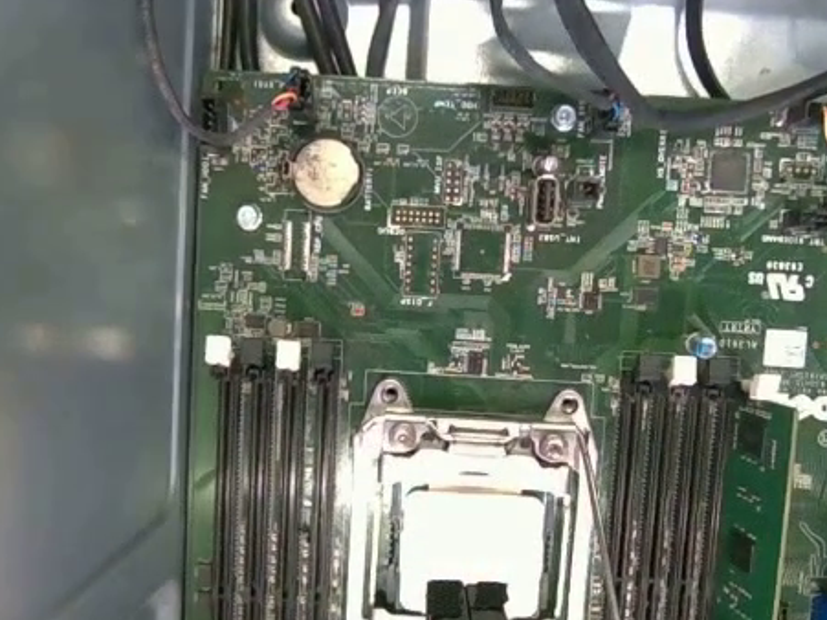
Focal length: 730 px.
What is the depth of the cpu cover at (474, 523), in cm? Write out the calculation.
Physical span ~ 7.7 cm
Edge pixels: (353, 521), (598, 526)
Span in the image = sqrt((598 - 353)**2 + (526 - 521)**2) = 245 px
Depth = focal length * physical span / span in the image = 730 * 7.7 / 245 = 22.9 cm
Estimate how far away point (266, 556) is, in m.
0.230
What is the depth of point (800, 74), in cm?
23.2
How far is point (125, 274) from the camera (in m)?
0.182
